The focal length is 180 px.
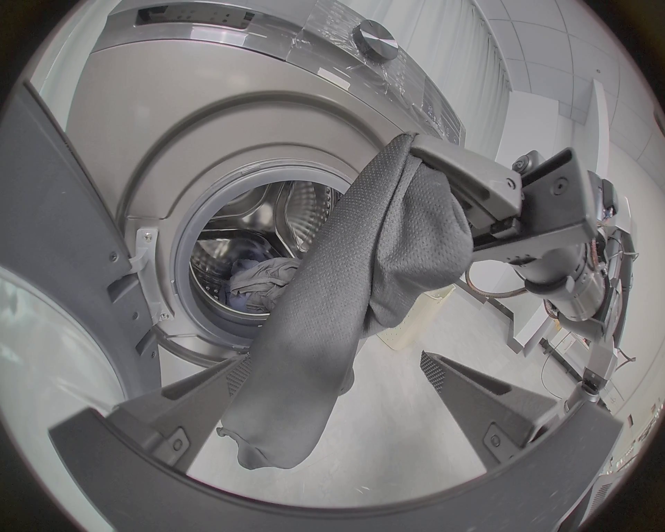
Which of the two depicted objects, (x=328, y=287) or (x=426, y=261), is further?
(x=328, y=287)

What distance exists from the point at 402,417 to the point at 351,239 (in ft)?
2.502

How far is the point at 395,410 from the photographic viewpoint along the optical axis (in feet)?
1.764

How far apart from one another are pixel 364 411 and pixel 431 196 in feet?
2.325

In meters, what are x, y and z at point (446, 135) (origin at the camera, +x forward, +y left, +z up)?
(0.244, -0.202, 0.230)

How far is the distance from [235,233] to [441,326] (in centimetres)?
139.7

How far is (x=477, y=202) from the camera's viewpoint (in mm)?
86

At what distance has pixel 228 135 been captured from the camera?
0.136 metres

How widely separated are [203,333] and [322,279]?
24.9 cm

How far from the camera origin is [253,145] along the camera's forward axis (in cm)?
15.4

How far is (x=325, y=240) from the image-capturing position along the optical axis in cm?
10.2

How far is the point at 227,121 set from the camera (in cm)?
12.8

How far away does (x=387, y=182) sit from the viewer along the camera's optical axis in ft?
0.280

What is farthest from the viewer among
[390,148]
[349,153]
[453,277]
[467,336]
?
[467,336]

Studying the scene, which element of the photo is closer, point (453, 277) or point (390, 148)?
point (453, 277)

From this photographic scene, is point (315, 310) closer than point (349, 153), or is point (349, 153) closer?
point (315, 310)

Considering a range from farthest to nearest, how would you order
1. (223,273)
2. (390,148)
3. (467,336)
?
1. (467,336)
2. (223,273)
3. (390,148)

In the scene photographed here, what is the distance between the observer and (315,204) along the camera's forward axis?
21.01 inches

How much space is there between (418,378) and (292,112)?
988 millimetres

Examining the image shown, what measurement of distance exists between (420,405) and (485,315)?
1.729m

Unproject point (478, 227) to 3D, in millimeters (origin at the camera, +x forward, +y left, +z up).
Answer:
(104, -103, 26)

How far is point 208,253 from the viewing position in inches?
18.00

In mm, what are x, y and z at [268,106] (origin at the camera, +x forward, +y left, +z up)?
(137, 64, 157)
